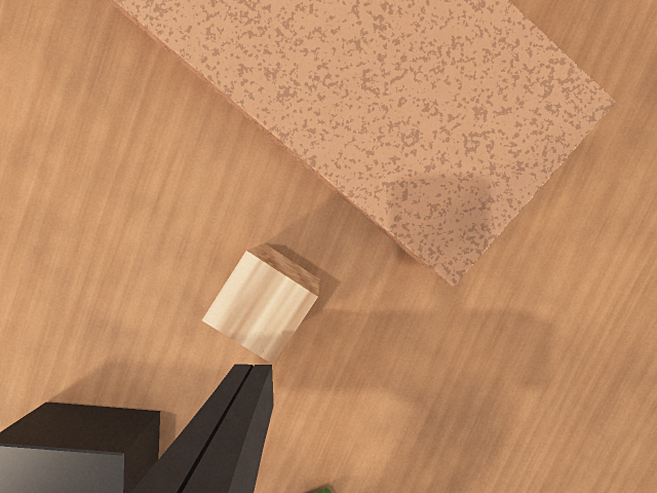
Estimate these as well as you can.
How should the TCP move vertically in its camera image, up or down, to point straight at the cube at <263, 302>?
up
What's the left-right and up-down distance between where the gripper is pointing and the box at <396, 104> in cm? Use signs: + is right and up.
+5.5, +10.5
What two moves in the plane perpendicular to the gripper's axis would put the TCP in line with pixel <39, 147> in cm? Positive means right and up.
-13.3, +9.0
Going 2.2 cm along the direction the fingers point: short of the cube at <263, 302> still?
Yep.
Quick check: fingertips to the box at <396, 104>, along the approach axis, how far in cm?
5.3
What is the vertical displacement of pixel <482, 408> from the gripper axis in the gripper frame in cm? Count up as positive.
-6.1
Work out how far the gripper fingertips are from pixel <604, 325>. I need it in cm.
19.8
